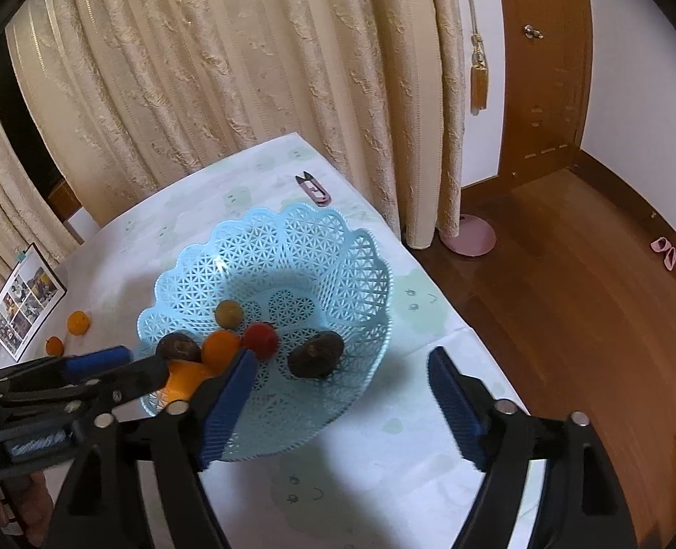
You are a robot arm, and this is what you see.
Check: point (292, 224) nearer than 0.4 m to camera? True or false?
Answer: True
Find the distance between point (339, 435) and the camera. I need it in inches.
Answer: 6.6 in
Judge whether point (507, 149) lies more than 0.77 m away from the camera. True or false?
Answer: True
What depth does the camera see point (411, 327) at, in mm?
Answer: 209 mm
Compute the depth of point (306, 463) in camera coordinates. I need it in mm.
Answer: 156 mm
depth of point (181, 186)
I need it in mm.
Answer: 470 mm
